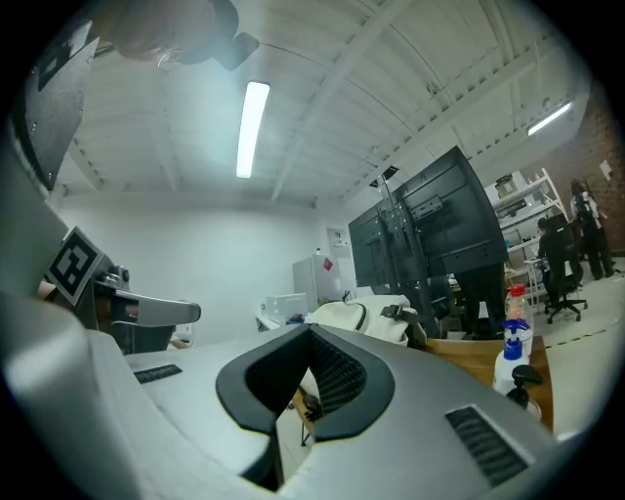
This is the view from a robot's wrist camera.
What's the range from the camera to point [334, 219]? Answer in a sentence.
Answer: Point [334, 219] sits about 3.16m away.
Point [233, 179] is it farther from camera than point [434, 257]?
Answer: yes
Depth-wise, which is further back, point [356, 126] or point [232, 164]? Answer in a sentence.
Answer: That's point [232, 164].
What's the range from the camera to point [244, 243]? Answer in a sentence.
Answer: The camera is 2.29m from point [244, 243].
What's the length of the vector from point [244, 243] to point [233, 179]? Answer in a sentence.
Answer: It comes to 1.18m.
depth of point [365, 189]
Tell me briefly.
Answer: Roughly 2.84m.
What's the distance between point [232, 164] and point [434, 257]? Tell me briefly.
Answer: About 2.74m apart.
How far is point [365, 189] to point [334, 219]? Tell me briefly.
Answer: ~0.90m
